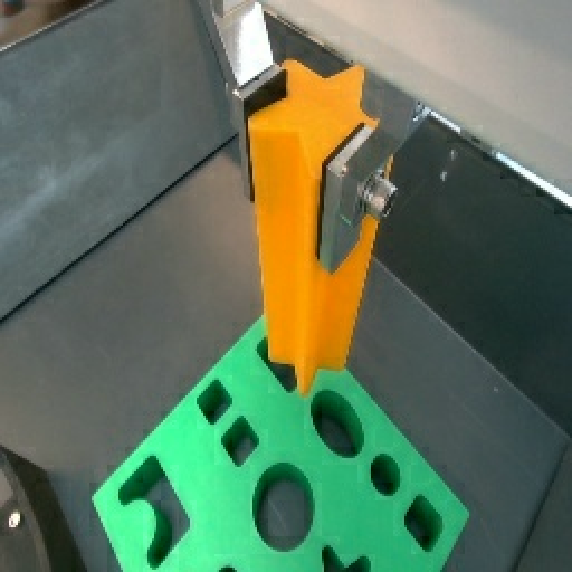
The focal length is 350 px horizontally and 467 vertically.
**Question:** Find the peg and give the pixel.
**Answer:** <302, 271>

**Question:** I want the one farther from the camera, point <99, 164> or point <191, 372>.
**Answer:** point <99, 164>

